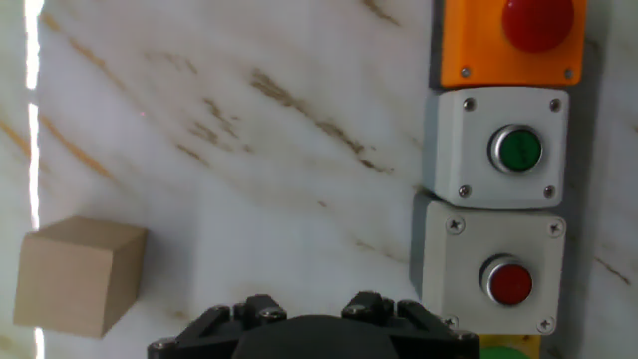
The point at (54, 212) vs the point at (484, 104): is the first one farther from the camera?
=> Yes
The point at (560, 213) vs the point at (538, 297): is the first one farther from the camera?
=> Yes
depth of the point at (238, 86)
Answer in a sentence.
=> Relative to the camera, the point at (238, 86) sits at a depth of 336mm.
